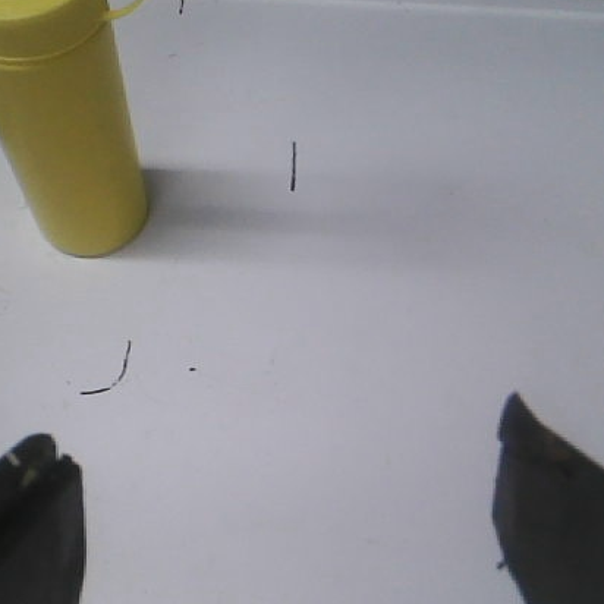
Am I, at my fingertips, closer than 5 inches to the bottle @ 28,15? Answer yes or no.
no
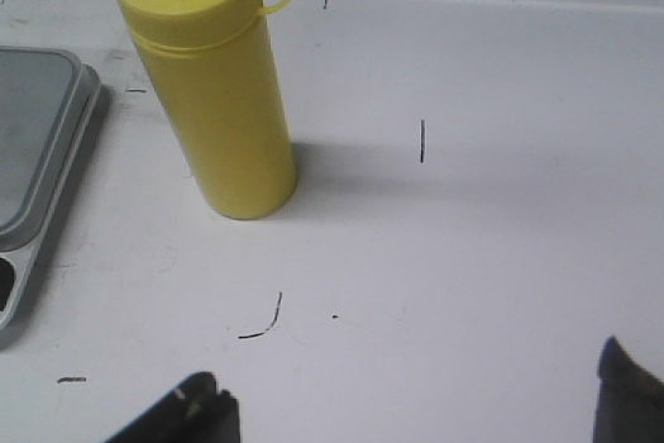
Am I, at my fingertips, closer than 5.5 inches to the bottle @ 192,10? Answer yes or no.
no
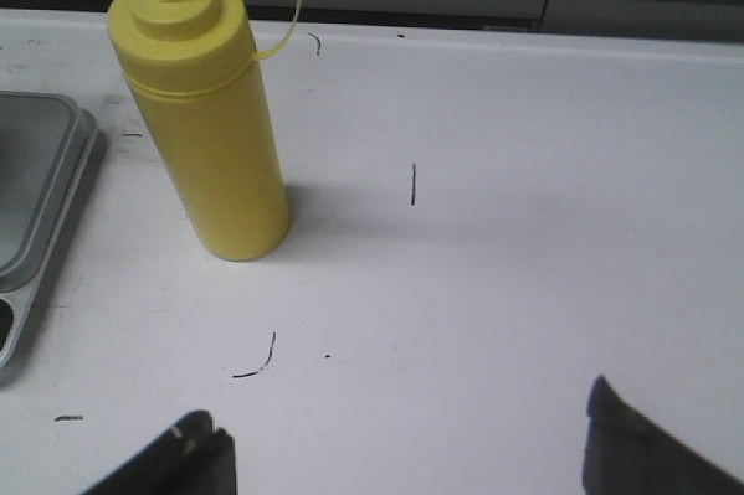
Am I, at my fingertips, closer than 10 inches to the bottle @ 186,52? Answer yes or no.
yes
